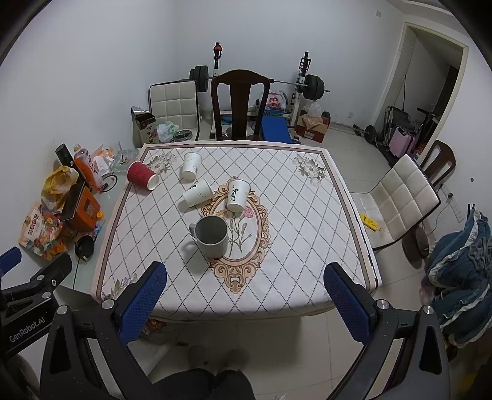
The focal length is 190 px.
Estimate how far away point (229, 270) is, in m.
0.492
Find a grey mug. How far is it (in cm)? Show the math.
Pixel: (209, 232)
Opposite edges: (197, 245), (227, 228)
Span in pixels = sqrt((227 - 197)**2 + (245 - 228)**2) = 34 px
Actual span ~ 8.6 cm
Distance = focal length * actual span / span in pixels = 190 * 8.6 / 34 = 48.1 cm
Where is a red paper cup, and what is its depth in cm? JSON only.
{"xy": [140, 175], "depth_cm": 59.3}
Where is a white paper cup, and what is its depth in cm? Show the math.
Pixel: (240, 188)
Opposite edges: (237, 212), (240, 179)
Span in pixels = sqrt((240 - 237)**2 + (212 - 179)**2) = 33 px
Actual span ~ 10.6 cm
Distance = focal length * actual span / span in pixels = 190 * 10.6 / 33 = 61.0 cm
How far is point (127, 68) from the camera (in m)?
0.778
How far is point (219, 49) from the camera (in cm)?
145.1
